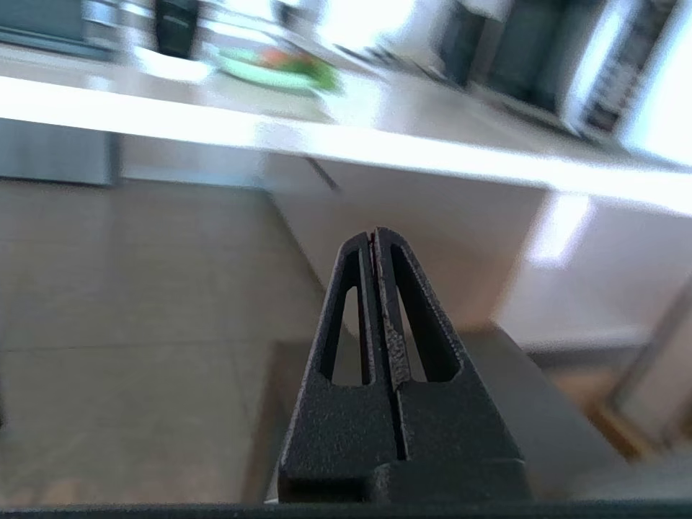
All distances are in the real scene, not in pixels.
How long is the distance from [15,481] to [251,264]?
107.6cm

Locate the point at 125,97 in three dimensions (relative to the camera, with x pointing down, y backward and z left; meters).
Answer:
(-0.166, -0.470, 0.225)

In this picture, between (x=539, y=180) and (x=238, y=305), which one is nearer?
(x=539, y=180)

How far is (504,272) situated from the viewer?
34.05 inches

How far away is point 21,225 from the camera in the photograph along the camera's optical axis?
171.7 cm

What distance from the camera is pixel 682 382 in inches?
44.57

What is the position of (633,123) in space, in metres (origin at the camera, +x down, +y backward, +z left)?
(-0.256, -0.875, -0.543)

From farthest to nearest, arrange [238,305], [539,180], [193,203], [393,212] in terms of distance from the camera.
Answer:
[193,203]
[238,305]
[393,212]
[539,180]

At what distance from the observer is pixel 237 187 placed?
8.116 ft

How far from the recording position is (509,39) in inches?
44.46

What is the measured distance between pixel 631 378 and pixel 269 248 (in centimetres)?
138.6

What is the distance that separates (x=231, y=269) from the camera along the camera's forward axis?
180.0cm

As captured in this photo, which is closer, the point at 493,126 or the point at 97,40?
the point at 97,40

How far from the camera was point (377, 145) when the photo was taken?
0.602m

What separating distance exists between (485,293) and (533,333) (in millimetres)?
198

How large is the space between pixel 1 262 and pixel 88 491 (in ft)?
3.167

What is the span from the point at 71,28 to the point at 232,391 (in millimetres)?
956

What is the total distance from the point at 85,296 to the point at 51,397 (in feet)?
1.405

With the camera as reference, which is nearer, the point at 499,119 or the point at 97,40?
the point at 97,40

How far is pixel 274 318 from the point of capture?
5.256 feet

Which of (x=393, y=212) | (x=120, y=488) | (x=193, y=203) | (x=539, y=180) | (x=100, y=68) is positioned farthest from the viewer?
(x=193, y=203)

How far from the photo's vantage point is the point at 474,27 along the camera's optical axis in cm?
139.6

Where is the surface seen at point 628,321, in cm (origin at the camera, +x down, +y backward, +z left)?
(15.9, -118.3, -72.0)
